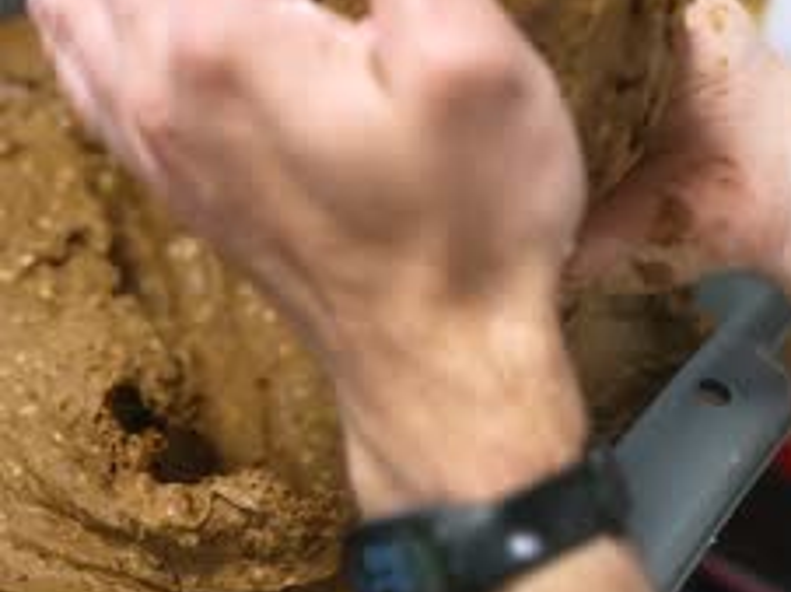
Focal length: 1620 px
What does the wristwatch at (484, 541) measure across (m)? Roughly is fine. 0.02 metres
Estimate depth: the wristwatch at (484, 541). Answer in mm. 402 millimetres
